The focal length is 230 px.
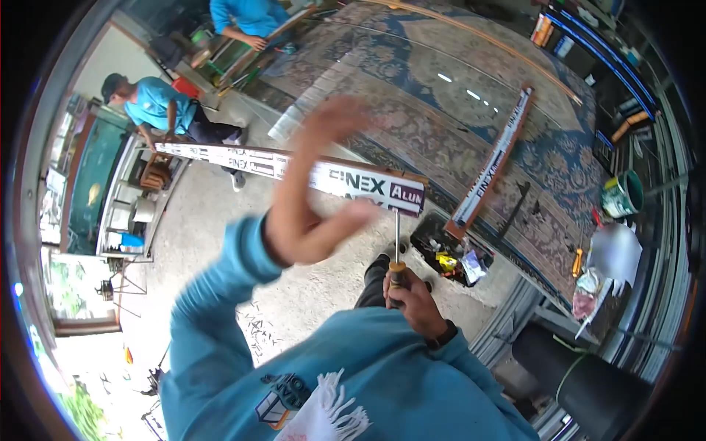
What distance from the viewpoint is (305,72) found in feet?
2.935

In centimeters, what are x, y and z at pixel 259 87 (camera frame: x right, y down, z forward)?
(-52.1, -72.1, 97.1)

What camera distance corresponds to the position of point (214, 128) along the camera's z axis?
1.483 metres

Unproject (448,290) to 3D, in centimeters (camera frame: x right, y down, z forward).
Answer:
(60.5, 45.7, 137.2)

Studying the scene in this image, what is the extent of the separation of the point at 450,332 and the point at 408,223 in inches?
43.06

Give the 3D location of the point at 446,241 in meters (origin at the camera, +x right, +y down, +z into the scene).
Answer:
(0.535, 0.116, 1.292)

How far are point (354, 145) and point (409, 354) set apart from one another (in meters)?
0.688

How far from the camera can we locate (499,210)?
64.8 cm

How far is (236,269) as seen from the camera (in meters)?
0.206

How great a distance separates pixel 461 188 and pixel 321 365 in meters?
0.665

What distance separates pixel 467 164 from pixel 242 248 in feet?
2.414

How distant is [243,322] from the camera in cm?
166.6

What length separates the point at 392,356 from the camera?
33.0 centimetres

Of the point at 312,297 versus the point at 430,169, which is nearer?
the point at 430,169

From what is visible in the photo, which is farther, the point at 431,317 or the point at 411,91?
the point at 411,91

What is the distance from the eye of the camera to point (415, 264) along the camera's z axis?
4.551ft

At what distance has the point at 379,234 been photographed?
146.9cm

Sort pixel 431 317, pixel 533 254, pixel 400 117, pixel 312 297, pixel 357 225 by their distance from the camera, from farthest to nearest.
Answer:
1. pixel 312 297
2. pixel 400 117
3. pixel 533 254
4. pixel 431 317
5. pixel 357 225

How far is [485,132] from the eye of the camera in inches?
27.43

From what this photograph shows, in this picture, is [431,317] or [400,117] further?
[400,117]

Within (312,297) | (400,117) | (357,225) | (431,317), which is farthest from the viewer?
(312,297)

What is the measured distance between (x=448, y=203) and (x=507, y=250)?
263 mm

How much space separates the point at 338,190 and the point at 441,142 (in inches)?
21.44
